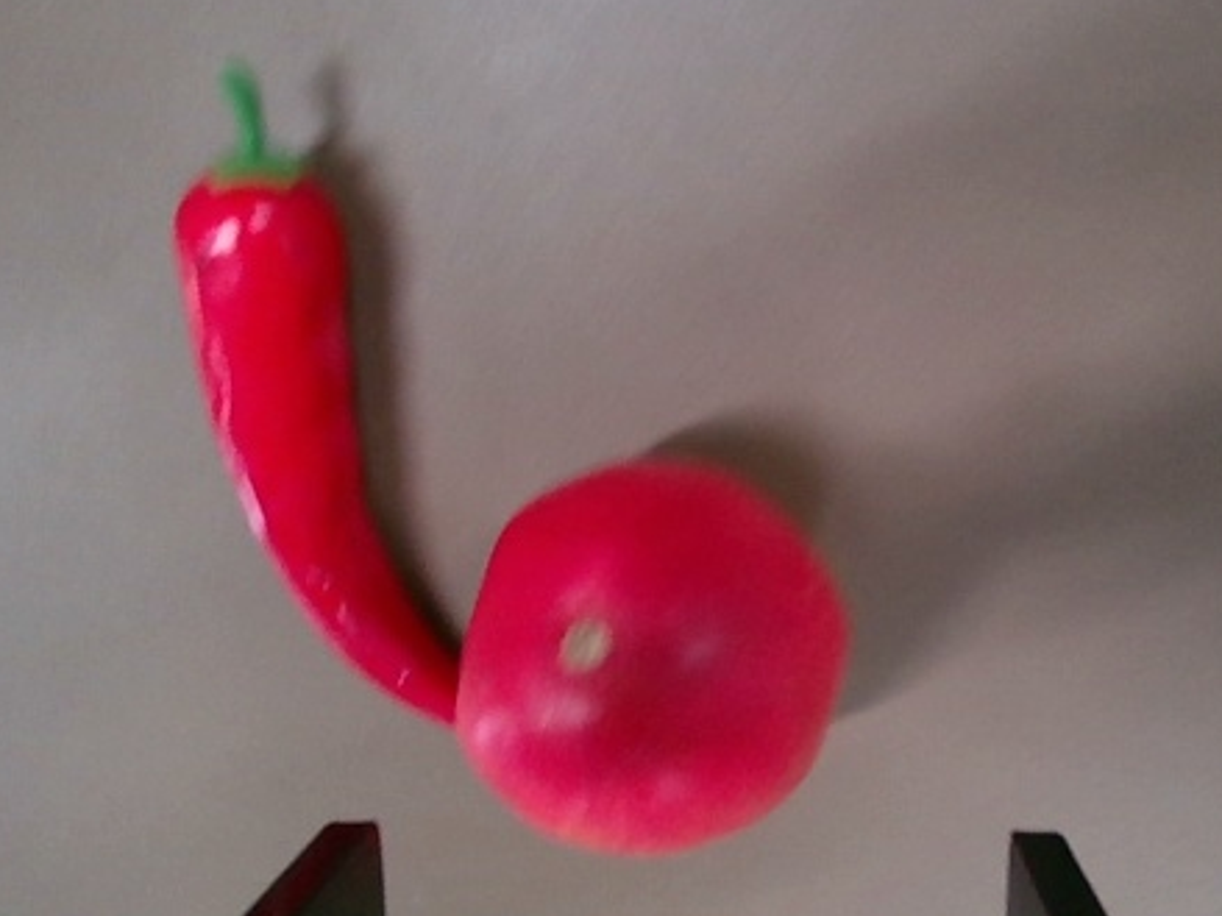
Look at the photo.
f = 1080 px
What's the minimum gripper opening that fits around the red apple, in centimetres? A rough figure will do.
approx. 7cm
